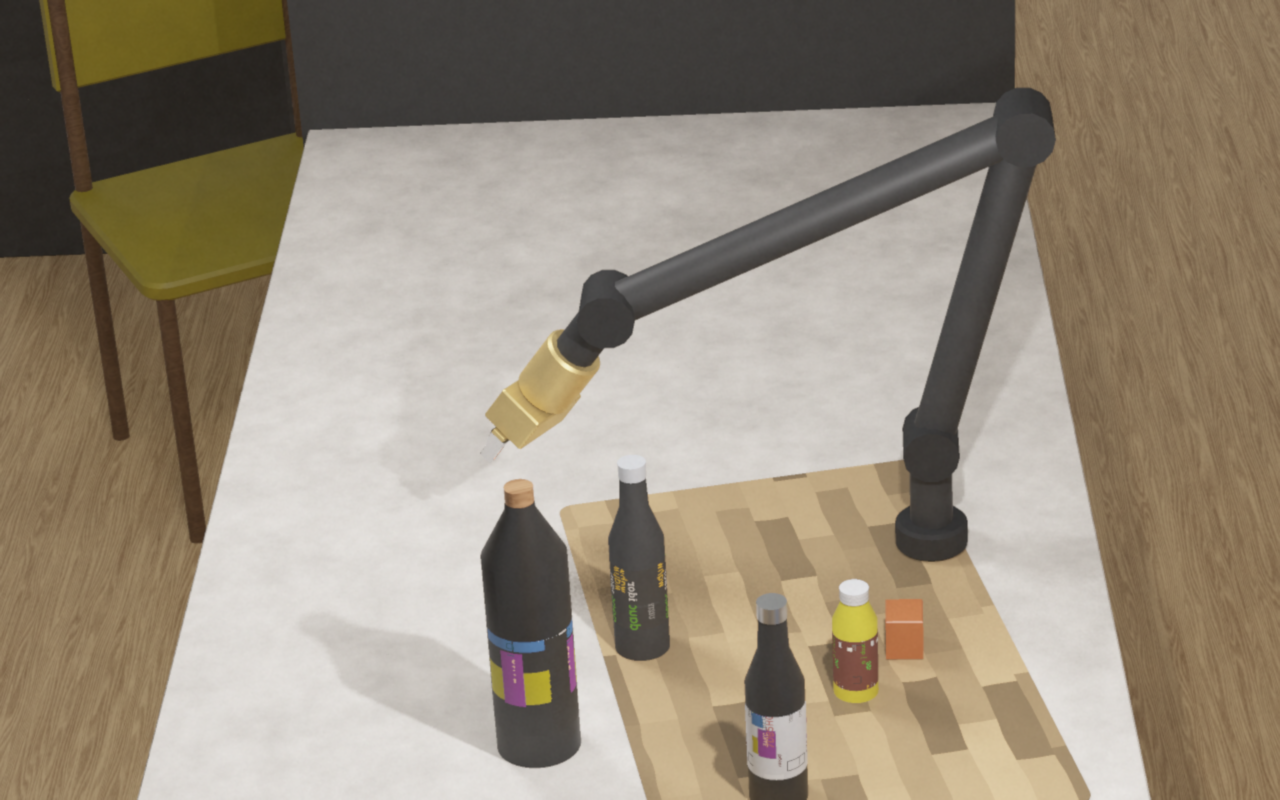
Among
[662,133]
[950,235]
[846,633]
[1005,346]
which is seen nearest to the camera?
[846,633]

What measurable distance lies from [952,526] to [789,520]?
0.663 feet

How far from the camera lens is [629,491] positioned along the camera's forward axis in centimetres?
334.9

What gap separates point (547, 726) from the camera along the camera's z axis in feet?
10.673

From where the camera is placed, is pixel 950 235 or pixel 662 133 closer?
pixel 950 235

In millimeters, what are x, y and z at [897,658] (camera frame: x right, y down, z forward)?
(275, 276, 3411)

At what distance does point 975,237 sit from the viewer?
11.163 feet

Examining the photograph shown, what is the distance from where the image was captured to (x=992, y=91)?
464.8 centimetres

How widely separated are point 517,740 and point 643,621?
22.4cm

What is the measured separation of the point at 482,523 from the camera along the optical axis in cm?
370.3

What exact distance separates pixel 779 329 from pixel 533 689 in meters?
0.977

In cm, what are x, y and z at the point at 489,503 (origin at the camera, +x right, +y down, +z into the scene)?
(-17.6, 12.1, 374.1)

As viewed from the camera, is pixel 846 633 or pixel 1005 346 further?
pixel 1005 346

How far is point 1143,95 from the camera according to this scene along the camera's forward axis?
6338mm

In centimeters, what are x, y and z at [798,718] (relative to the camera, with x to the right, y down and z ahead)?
(15.6, 31.3, 314.4)

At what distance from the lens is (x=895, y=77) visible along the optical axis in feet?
15.222

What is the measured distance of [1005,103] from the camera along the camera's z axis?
10.982 feet

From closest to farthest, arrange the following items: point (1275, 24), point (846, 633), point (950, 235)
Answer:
1. point (846, 633)
2. point (950, 235)
3. point (1275, 24)

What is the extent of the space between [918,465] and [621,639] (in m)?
0.386

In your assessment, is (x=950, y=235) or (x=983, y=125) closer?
(x=983, y=125)

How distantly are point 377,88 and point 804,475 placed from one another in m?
1.202

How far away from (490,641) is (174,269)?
69.78 inches

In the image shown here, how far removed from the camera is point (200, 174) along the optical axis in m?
5.147
